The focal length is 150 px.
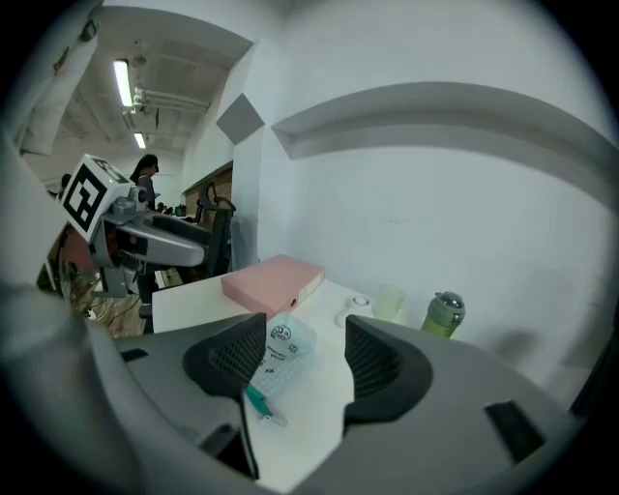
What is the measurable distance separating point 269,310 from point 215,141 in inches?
77.81

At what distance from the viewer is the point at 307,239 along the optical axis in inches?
31.32

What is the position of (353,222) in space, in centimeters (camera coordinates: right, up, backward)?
(19.3, 8.9, -61.5)

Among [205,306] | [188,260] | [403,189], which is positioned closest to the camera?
[188,260]

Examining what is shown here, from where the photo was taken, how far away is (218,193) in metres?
1.709

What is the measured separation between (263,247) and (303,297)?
1.440 feet

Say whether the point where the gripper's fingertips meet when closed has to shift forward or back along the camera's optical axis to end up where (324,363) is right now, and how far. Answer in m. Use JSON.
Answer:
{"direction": "forward", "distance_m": 0.144}

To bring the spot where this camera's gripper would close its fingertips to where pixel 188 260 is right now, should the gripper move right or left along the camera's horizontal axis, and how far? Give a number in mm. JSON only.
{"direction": "left", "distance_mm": 141}

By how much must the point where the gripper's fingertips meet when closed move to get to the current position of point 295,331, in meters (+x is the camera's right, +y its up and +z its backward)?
(-0.019, -0.117, -0.149)

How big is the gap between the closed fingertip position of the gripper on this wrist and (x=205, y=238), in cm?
16.8

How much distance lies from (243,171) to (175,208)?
3144 mm

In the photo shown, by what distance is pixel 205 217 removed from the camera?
84.04 inches

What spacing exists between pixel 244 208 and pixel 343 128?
0.690 metres

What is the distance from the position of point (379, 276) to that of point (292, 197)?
62.0 cm

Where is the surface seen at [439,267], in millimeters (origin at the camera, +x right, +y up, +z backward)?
(468, -86, -417)

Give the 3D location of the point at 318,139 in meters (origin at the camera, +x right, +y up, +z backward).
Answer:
(0.049, 0.531, -0.655)

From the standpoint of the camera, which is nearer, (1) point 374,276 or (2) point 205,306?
(2) point 205,306

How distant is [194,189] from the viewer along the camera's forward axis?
263.3 centimetres

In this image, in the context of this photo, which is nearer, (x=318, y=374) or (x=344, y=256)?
(x=318, y=374)

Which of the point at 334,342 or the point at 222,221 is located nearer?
the point at 334,342

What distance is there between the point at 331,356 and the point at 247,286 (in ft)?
0.964

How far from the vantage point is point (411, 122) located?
38.7 centimetres

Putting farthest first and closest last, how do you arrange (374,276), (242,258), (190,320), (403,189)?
(242,258) > (374,276) > (403,189) > (190,320)

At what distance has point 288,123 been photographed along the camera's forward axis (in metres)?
0.604

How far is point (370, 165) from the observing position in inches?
20.75

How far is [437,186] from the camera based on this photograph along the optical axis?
1.275 feet

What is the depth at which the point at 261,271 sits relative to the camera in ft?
1.686
